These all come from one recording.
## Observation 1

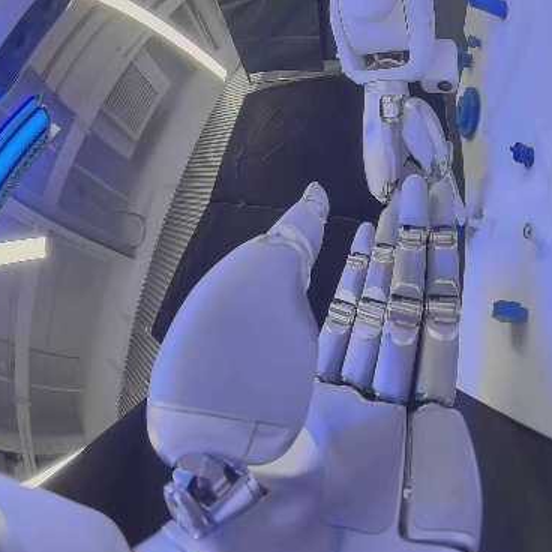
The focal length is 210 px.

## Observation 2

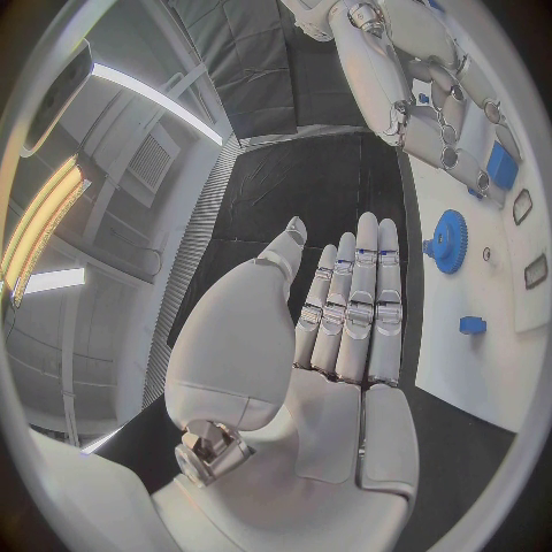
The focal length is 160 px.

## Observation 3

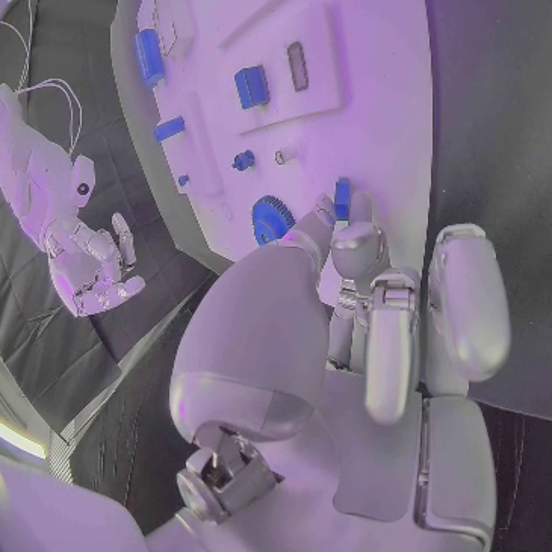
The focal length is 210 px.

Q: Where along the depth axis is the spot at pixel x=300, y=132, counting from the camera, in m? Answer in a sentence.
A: The estimated depth of the spot at pixel x=300, y=132 from the camera is 0.14 meters.
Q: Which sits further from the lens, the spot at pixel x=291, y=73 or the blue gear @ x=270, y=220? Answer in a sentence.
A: Checking the blue gear @ x=270, y=220 against the spot at pixel x=291, y=73, the farther from the camera turns out to be the blue gear @ x=270, y=220.
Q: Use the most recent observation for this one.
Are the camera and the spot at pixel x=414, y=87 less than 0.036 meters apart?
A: No
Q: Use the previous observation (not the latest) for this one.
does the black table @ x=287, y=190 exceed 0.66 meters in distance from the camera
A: Yes
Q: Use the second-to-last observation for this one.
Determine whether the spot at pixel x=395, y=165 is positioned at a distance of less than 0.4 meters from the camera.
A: No
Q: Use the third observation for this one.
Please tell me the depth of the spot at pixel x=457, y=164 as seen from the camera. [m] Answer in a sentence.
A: The spot at pixel x=457, y=164 appears at a camera distance of 0.08 meters.
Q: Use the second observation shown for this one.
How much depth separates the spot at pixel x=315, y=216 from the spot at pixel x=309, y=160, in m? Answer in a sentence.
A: The difference in camera distance, the spot at pixel x=309, y=160 minus the spot at pixel x=315, y=216, is 0.13 meters.
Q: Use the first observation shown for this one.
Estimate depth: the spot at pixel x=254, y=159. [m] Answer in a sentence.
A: Along the camera's viewing axis, the spot at pixel x=254, y=159 is 1.14 meters out.
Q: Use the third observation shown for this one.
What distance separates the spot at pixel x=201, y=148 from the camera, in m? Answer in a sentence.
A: The distance from the camera to the spot at pixel x=201, y=148 is 0.23 meters.
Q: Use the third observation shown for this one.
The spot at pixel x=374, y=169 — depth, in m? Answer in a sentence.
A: The z-distance from the camera to the spot at pixel x=374, y=169 is 0.11 meters.
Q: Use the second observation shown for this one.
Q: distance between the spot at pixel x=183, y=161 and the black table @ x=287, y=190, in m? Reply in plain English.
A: Straight-line distance, the spot at pixel x=183, y=161 to the black table @ x=287, y=190: 1.92 meters.
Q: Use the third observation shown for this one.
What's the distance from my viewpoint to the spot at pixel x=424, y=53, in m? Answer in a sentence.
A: The spot at pixel x=424, y=53 lies at roughly 0.06 meters from the camera.
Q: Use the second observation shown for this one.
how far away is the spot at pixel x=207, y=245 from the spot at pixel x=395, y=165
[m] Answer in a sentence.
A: The Euclidean distance from the spot at pixel x=395, y=165 to the spot at pixel x=207, y=245 measures 1.39 meters.
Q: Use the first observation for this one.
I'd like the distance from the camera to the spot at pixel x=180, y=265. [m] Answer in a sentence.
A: The distance between the lens and the spot at pixel x=180, y=265 is 1.21 meters.
